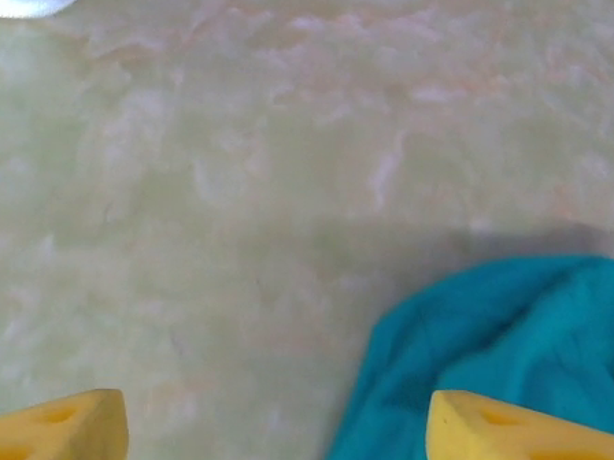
Operator: how far away is the spot at (332,25) from the camera in this shot
Roughly is fine.
Robot: 261 millimetres
Operator: distance from camera to the spot at (461,322)? Roughly is fine.
Robot: 254 millimetres
Operator: The spot at (398,236) is less than 100 millimetres from camera, true?
Robot: no
Operator: Given the spot at (509,405) and the spot at (484,199), return the one farther from the camera.
Robot: the spot at (484,199)
